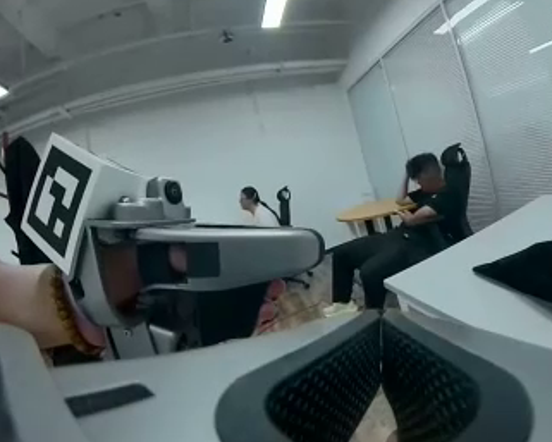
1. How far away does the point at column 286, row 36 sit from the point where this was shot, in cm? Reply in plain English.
The distance between the lens and the point at column 286, row 36 is 342.9 cm.
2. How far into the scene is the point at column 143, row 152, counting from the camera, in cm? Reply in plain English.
The distance between the lens and the point at column 143, row 152 is 364.5 cm.
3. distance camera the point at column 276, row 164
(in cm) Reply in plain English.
The point at column 276, row 164 sits 370.7 cm from the camera.
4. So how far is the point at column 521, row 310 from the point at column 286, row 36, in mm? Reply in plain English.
The Euclidean distance from the point at column 521, row 310 to the point at column 286, row 36 measures 4233 mm.
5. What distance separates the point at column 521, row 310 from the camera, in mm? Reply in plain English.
The point at column 521, row 310 appears at a camera distance of 336 mm.
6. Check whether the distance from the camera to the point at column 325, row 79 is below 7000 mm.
yep
